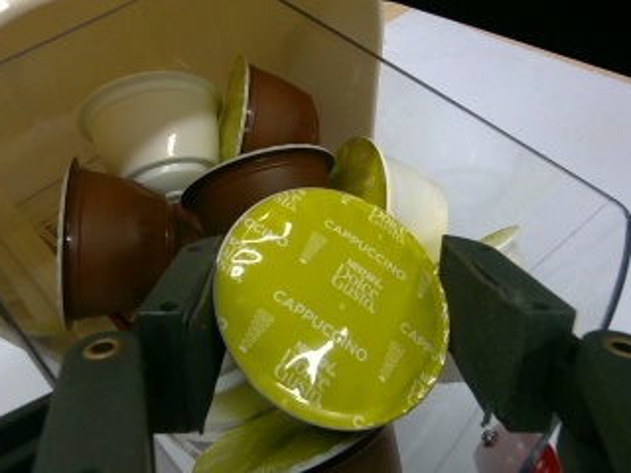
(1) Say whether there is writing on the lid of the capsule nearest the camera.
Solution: Yes, there is writing on its lid.
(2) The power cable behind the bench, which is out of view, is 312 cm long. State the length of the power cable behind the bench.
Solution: The power cable is 312 cm long.
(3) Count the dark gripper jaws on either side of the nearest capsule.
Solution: Two jaws
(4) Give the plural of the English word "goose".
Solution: The plural of "goose" is "geese".
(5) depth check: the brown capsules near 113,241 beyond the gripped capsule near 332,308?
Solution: Yep
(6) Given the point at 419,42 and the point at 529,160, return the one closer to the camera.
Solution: The point at 529,160, I think.
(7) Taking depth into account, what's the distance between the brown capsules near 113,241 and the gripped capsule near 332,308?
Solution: Around 0.06 m, point to point.
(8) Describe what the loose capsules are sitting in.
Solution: They are sitting in a clear, see-through container.
